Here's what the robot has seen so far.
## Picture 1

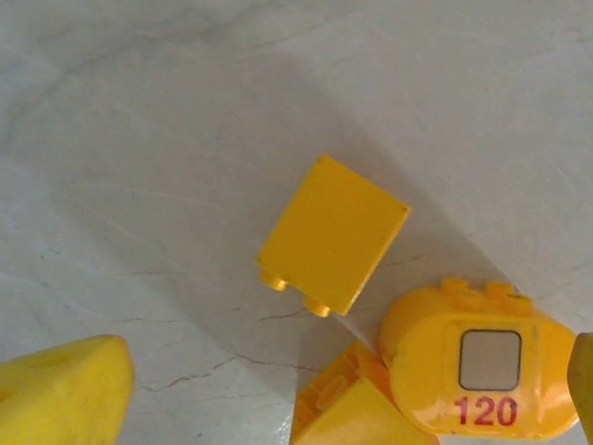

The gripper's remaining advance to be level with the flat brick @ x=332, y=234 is 1.9 inches.
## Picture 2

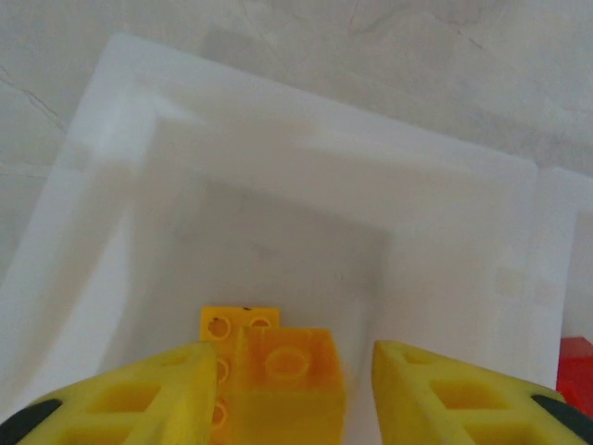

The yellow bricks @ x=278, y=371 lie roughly 0.3 inches from the fingertips.
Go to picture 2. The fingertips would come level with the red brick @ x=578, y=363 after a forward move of 1.2 inches.
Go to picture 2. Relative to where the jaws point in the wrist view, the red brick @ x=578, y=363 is 1.4 inches down.
